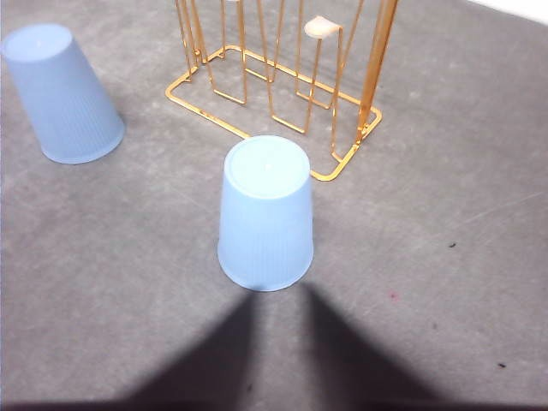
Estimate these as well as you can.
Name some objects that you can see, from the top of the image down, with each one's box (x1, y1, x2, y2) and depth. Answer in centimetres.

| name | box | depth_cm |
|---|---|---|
| gold wire cup rack | [165, 0, 397, 182] | 49.7 |
| light blue plastic cup | [2, 24, 125, 164] | 35.8 |
| light blue plastic cup | [217, 135, 313, 291] | 27.2 |

